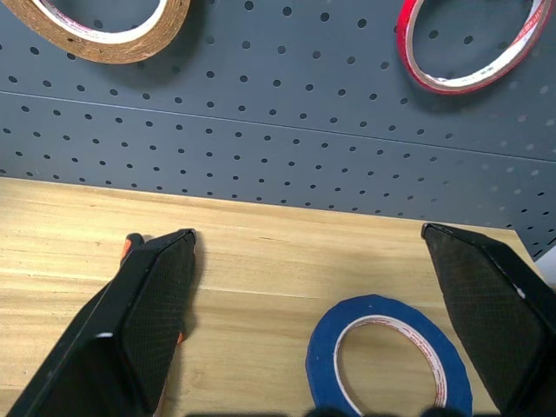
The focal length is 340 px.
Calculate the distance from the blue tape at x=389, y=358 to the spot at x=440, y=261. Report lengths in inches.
~7.3 inches
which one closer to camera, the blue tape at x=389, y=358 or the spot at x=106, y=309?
the spot at x=106, y=309
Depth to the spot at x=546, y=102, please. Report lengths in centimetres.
~24.6 centimetres
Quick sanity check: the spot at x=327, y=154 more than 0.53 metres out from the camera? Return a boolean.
false
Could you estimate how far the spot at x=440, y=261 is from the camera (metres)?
~0.096 metres
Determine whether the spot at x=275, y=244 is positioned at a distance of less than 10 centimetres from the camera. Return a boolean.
false
